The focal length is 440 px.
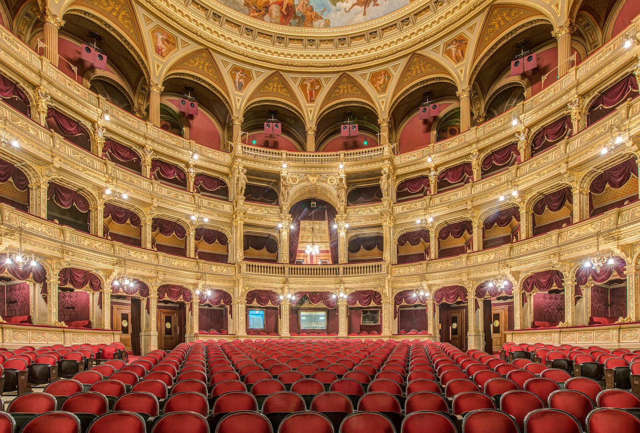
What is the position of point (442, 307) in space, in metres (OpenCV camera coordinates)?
(6.89, 5.12, 24.72)

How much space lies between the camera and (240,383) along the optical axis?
5785mm

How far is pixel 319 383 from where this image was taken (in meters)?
5.84

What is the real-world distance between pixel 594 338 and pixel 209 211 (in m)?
19.2

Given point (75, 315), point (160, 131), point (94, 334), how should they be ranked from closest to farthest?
1. point (94, 334)
2. point (75, 315)
3. point (160, 131)

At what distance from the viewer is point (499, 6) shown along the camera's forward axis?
72.3 ft

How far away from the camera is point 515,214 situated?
21672 millimetres

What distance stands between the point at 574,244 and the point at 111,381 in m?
16.0

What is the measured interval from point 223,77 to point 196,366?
74.3ft

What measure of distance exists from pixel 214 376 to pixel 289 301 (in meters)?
18.5

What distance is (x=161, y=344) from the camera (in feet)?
75.9

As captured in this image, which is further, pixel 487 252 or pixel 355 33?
pixel 355 33

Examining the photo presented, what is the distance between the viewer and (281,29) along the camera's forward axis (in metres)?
27.1

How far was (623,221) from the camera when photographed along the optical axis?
14.0 metres

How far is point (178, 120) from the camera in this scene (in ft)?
93.5

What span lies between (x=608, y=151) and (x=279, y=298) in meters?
17.2

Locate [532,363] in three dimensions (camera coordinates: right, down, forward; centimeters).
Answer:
(367, 253, 758)

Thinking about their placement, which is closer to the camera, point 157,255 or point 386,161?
point 157,255

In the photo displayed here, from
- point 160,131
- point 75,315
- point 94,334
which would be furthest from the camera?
point 160,131

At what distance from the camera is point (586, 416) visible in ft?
13.8

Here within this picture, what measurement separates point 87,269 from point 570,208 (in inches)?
830

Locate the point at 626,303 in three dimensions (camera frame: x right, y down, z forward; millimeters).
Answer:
(10874, 3088, 15523)
